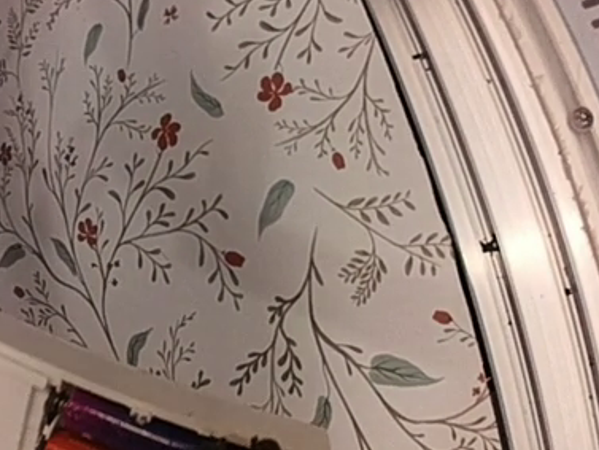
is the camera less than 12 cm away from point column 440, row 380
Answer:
no
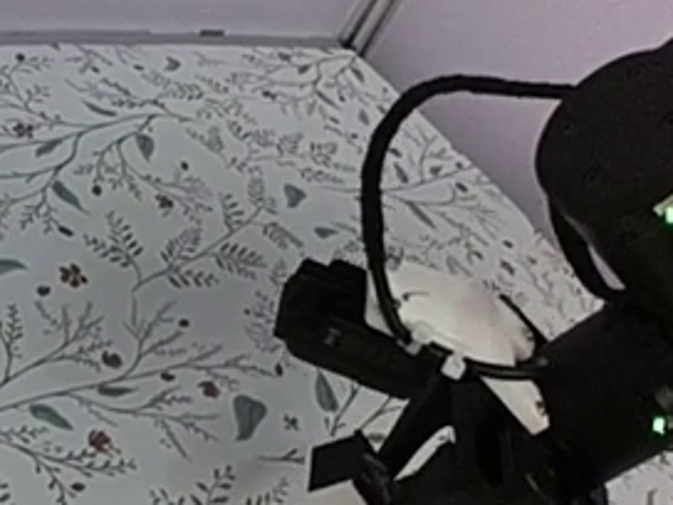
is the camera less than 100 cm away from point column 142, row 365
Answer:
yes
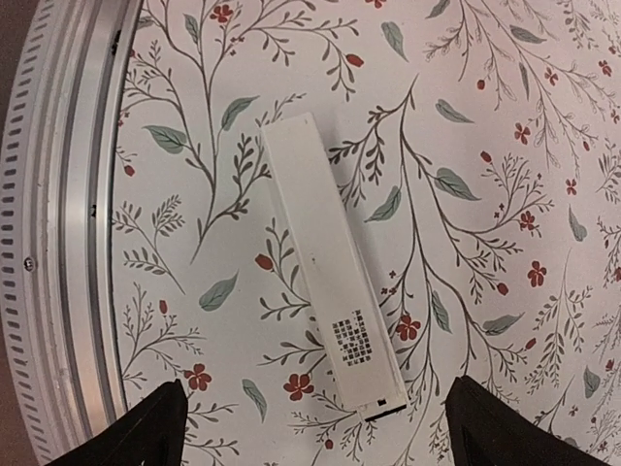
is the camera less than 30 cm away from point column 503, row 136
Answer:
yes
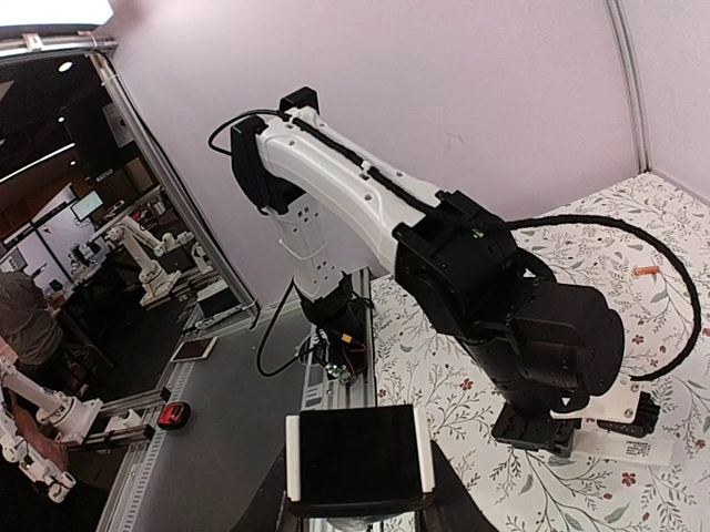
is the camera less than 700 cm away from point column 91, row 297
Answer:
yes
